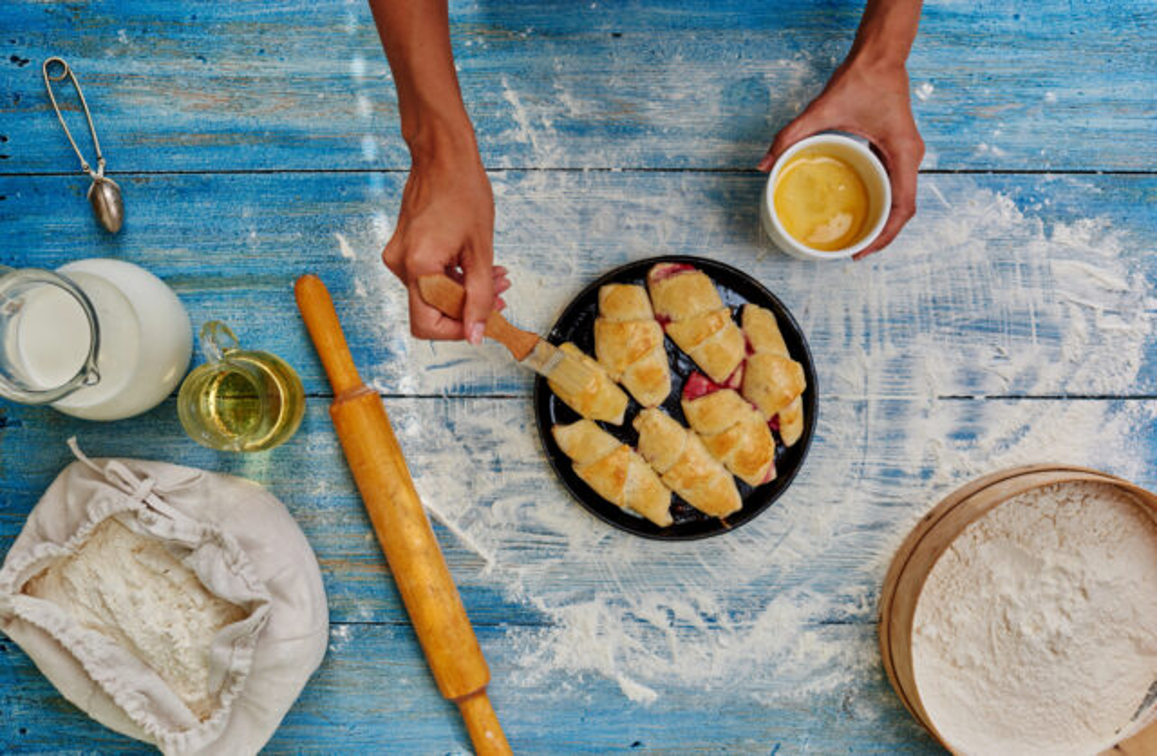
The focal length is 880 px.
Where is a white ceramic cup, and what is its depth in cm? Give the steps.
Location: (859, 165)
Endpoints: (772, 239), (879, 160)
Size in pixels = √((879 - 772)² + (239 - 160)²) = 133 px
Actual size ≈ 9.4 cm
Distance from the camera = focal length · actual size / size in pixels = 880 · 9.4 / 133 = 62.2 cm
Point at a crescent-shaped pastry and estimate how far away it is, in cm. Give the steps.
Location: (772, 373)
Endpoints: (751, 304), (792, 444)
Size in pixels = √((792 - 751)² + (444 - 304)²) = 146 px
Actual size ≈ 10.6 cm
Distance from the camera = focal length · actual size / size in pixels = 880 · 10.6 / 146 = 63.9 cm
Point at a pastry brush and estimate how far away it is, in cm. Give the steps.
Location: (512, 337)
Endpoints: (418, 279), (592, 386)
Size in pixels = √((592 - 418)² + (386 - 279)²) = 204 px
Actual size ≈ 14.3 cm
Distance from the camera = focal length · actual size / size in pixels = 880 · 14.3 / 204 = 61.7 cm
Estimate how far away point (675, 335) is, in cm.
64.6
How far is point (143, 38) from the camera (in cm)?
69.5
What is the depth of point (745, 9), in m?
0.69
